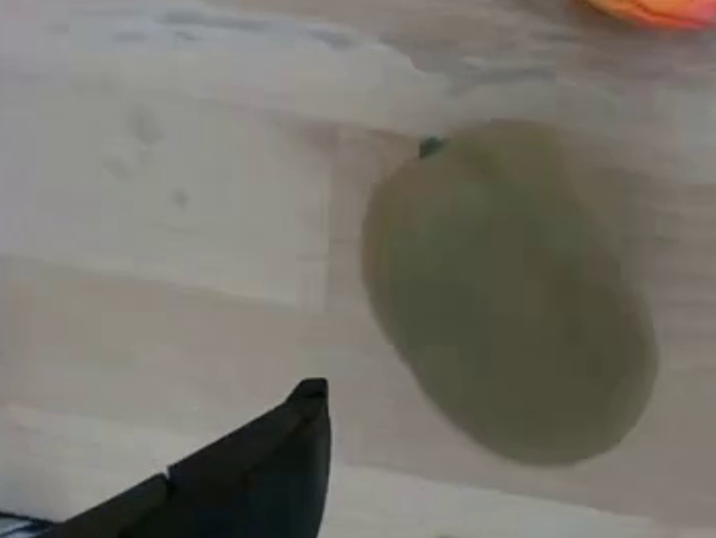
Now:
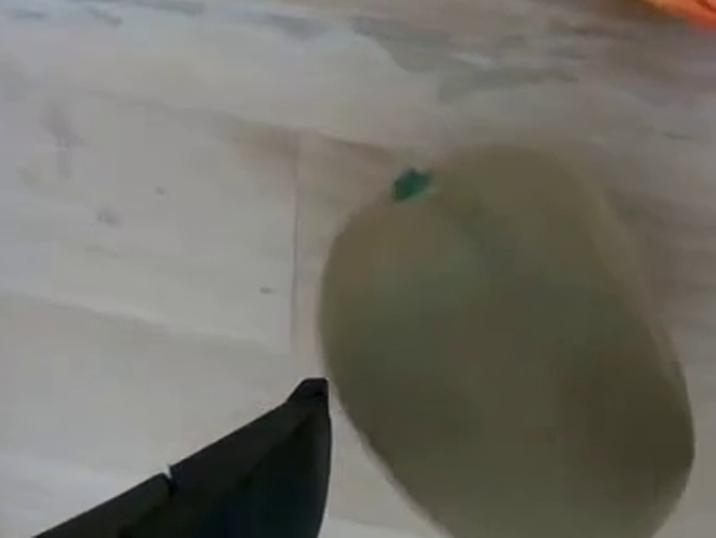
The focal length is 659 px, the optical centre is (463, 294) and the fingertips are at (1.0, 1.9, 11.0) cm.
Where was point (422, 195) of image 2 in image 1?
[442, 153]
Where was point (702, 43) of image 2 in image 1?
[649, 44]
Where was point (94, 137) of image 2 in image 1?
[170, 134]
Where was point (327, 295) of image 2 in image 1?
[369, 236]
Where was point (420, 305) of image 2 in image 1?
[443, 238]
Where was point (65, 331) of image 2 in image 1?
[134, 302]
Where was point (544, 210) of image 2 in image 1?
[534, 167]
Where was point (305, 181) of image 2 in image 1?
[339, 166]
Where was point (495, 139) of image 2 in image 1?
[492, 124]
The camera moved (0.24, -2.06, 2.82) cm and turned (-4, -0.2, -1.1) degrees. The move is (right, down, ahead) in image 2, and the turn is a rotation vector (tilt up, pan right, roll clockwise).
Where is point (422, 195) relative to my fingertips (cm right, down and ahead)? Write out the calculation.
In image 1: (442, 153)
Lens distortion: small
Corrected for the turn = (442, 153) rotated by (4, 0.2, 1.1) degrees = (447, 104)
Shift in y = 104 - 195 = -91 px
Pixels from centre = 104 - 294 = -190 px
Depth = (focal length * move down - pixels from centre * move ahead) / shift = (659 * (-2.06) - (-190) * 2.82) / (-91) = (-1357.54 - (-535.8)) / (-91) = -821.74 / (-91) = 9.0 cm
Right of the camera = (x - centre x) * depth / focal length = (422 - 463) * 9.0 / 659 = -0.6 cm
Down from the camera = (y - centre y) * depth / focal length = (195 - 294) * 9.0 / 659 = -1.4 cm
From the fingertips = (right, down, depth) - fingertips = (-0.6, -1.4, 9.0) - (1.0, 1.9, 11.0) = (-1.6, -3.3, -2.0) cm
Between the fingers? no
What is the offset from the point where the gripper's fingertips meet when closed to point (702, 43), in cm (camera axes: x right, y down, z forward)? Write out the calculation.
In image 1: (649, 44)
Lens distortion: small
Corrected for the turn = (649, 44) rotated by (4, 0.2, 1.1) degrees = (662, -7)
Shift in y = -7 - 43 = -50 px
Pixels from centre = -7 - 294 = -301 px
Depth = (focal length * move down - pixels from centre * move ahead) / shift = (659 * (-2.06) - (-301) * 2.82) / (-50) = (-1357.54 - (-848.82)) / (-50) = -508.72 / (-50) = 10.2 cm
Right of the camera = (x - centre x) * depth / focal length = (702 - 463) * 10.2 / 659 = 3.7 cm
Down from the camera = (y - centre y) * depth / focal length = (43 - 294) * 10.2 / 659 = -3.9 cm
From the fingertips = (right, down, depth) - fingertips = (3.7, -3.9, 10.2) - (1.0, 1.9, 11.0) = (2.7, -5.8, -0.8) cm
Between the fingers? no
